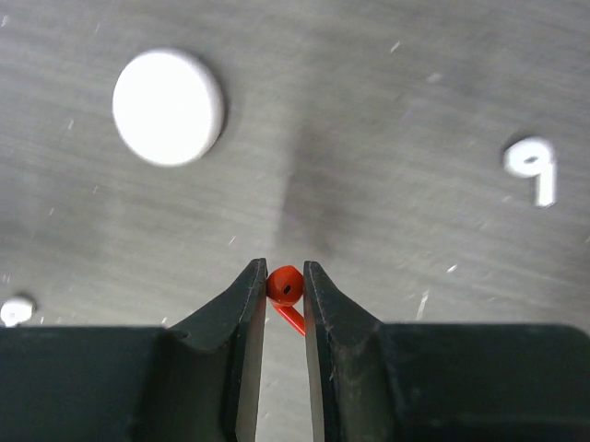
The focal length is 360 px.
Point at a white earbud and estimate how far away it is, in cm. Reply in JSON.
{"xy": [534, 166], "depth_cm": 15.2}
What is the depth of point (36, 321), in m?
0.233
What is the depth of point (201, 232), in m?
0.194
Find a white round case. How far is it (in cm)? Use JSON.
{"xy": [168, 108], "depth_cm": 15.9}
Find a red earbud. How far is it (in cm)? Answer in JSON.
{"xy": [284, 284], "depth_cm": 14.4}
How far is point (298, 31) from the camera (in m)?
0.156
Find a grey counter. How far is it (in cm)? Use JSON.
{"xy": [387, 110], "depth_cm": 16.1}
